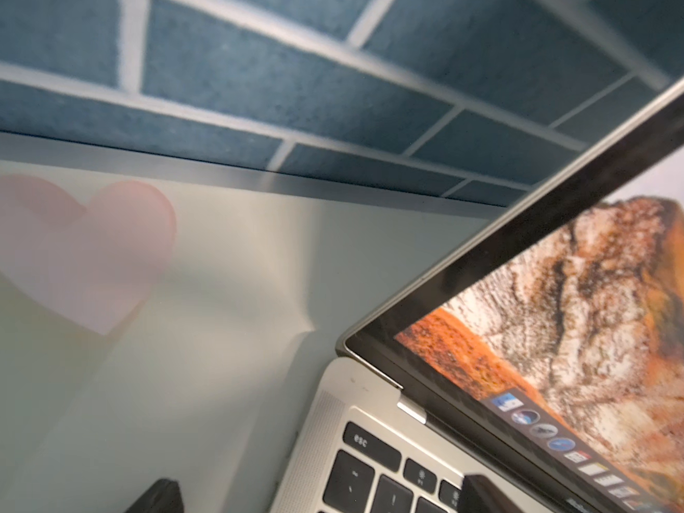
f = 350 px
In this picture, how far from the camera is the spot at pixel [238, 213]? [cm] 14.5 centimeters.
farther from camera: the spot at pixel [158, 436] than the spot at pixel [644, 377]? No.
Please compute the straight-line distance between the spot at pixel [238, 213] and the spot at pixel [196, 47]. [cm] 5.6 centimeters.
